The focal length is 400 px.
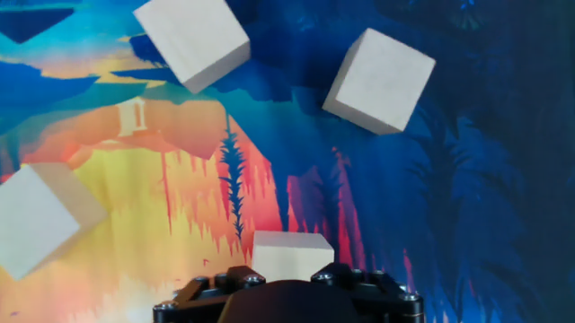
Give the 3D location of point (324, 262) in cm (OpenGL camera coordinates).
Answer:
(2.6, -7.2, -30.8)

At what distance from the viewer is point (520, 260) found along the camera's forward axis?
15.14 inches

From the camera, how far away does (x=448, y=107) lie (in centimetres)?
37.6

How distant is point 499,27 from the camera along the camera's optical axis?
0.378 m

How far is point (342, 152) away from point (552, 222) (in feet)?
0.702

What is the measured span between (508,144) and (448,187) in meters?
0.070

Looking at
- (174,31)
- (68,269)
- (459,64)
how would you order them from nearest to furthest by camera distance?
(174,31) → (68,269) → (459,64)

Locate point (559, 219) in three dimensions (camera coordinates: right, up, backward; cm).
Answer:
(25.6, -5.0, -38.8)

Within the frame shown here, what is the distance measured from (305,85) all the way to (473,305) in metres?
0.257

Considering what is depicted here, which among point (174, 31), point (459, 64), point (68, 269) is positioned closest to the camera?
point (174, 31)

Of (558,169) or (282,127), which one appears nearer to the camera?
(282,127)

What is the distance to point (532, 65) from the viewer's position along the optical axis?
0.382m

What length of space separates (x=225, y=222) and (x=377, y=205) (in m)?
0.139

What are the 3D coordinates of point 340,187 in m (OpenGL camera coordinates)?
(0.044, -0.018, -0.367)

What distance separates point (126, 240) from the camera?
13.82 inches

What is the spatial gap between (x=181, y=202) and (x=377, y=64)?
0.200 m

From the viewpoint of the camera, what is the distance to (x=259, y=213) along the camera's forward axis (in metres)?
0.362

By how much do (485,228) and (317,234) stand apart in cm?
16.0

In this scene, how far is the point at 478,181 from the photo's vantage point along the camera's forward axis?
38.0cm

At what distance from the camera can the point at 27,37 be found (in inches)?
13.38

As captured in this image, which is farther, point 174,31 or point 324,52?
point 324,52

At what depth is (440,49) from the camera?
0.374 meters

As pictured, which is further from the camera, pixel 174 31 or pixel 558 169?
pixel 558 169
